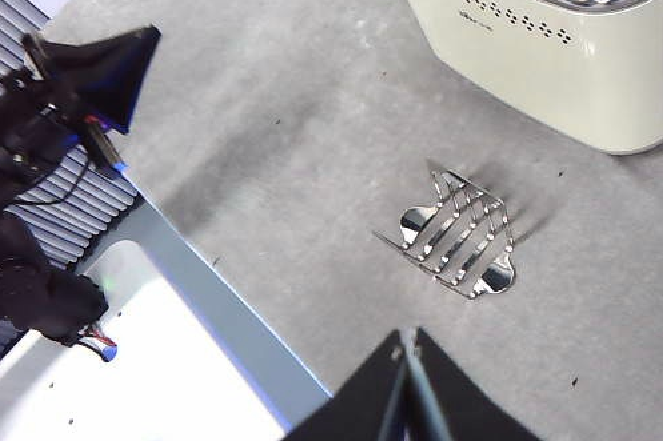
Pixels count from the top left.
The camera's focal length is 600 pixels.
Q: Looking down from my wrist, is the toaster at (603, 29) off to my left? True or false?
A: False.
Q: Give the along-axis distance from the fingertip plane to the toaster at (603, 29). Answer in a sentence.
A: The approach depth from the fingertips to the toaster at (603, 29) is about 246 mm.
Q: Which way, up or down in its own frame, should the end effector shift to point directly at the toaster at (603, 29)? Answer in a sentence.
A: To aim directly at the toaster at (603, 29), the end effector must shift, in its own frame, up.
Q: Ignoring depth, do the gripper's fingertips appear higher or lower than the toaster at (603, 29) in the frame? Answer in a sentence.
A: In the frame, the gripper's fingertips appear lower than the toaster at (603, 29).
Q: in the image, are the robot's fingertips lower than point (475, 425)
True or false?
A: False.
